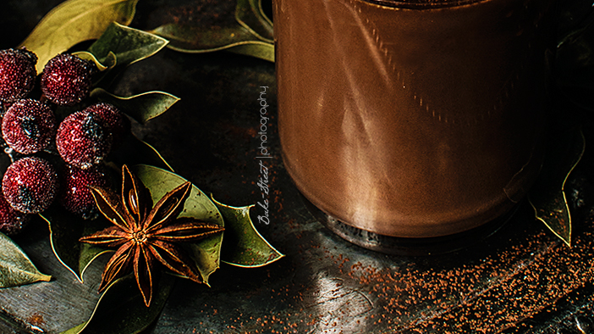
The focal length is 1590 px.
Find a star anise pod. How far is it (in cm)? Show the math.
Position in the image: (146, 232)
Opposite edges: (91, 192), (201, 276)
Span in pixels = √((201 − 91)² + (276 − 192)²) = 138 px
Physical span ≈ 3.9 cm
Depth = focal length × physical span ÷ span in pixels = 1590 × 3.9 ÷ 138 = 44.9 cm
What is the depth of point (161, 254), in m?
0.443
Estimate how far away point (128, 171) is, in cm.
45.7
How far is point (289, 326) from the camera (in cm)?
44.2
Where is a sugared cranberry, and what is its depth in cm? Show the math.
Position in the image: (83, 139)
Opposite edges: (80, 109), (88, 168)
Span in pixels = √((88 − 80)² + (168 − 109)²) = 60 px
Physical span ≈ 1.7 cm
Depth = focal length × physical span ÷ span in pixels = 1590 × 1.7 ÷ 60 = 45.0 cm
